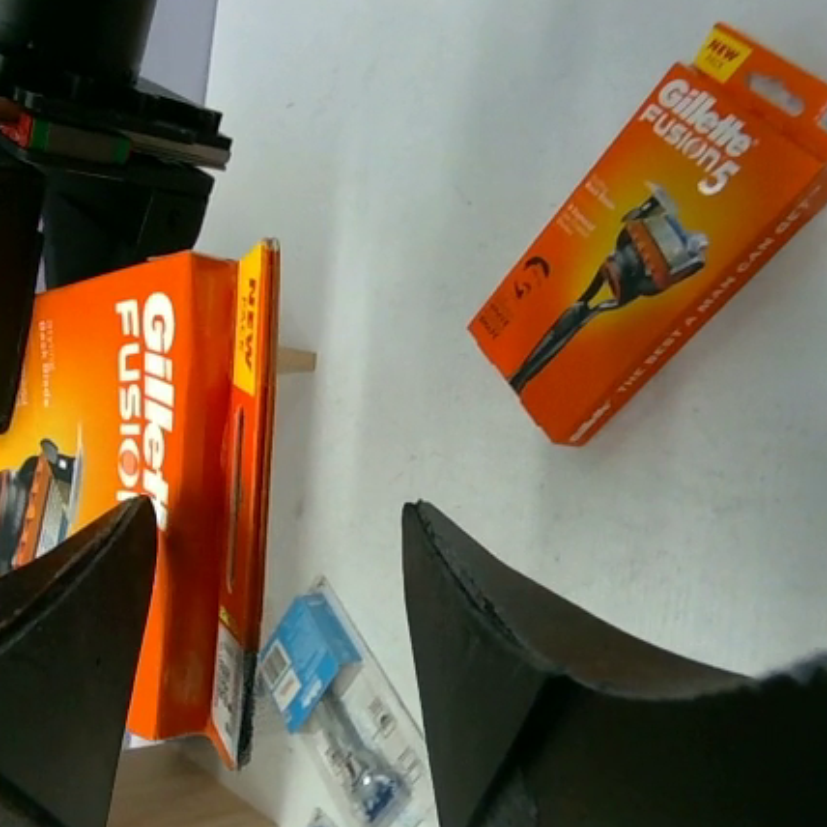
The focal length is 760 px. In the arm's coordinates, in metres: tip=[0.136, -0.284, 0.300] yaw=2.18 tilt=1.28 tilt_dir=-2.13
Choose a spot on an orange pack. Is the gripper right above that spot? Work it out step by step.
Orange pack: pixel (739, 145)
Going straight down, the gripper lands at: (281, 511)
Error right in the image ~ -0.011 m, after correcting for the viewing angle (in raw pixels, the point is right of the landing spot)
Error up in the image ~ 0.181 m
Image right, in the arm's axes = (cos(yaw), sin(yaw)) = (cos(2.18), sin(2.18)) = (-0.572, 0.820)
Image up, in the arm's axes = (-sin(yaw), cos(yaw)) = (-0.820, -0.572)
Move = error right * image right + error up * image up = -0.011 * (-0.572, 0.820) + 0.181 * (-0.820, -0.572) = (-0.142, -0.113) m
Goal = tip + move = (0.136, -0.284) + (-0.142, -0.113) = (-0.006, -0.397) m
Distance to move = sqrt((-0.142)**2 + (-0.113)**2) = 0.181 m
Lined up (within 0.02 m)? 0.181 >= 0.02, so no
